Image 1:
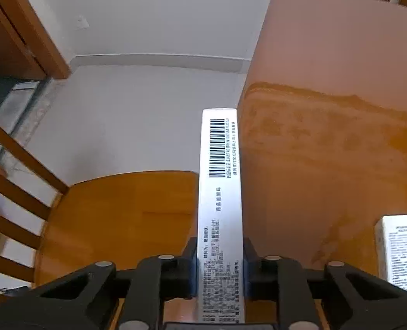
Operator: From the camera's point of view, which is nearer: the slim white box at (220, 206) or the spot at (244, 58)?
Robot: The slim white box at (220, 206)
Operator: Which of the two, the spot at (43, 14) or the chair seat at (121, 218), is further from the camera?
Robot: The spot at (43, 14)
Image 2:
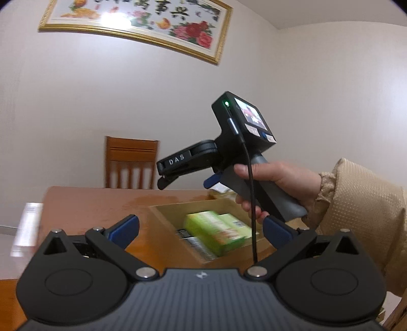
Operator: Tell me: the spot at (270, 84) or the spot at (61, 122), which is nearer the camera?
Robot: The spot at (61, 122)
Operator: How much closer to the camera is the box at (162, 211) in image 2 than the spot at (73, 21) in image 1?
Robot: 2.9 feet
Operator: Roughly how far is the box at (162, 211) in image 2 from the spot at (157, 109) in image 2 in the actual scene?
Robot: ~3.1 feet
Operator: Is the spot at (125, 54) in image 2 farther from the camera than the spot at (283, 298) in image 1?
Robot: Yes
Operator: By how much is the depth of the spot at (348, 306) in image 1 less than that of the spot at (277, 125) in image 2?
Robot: 4.8 feet
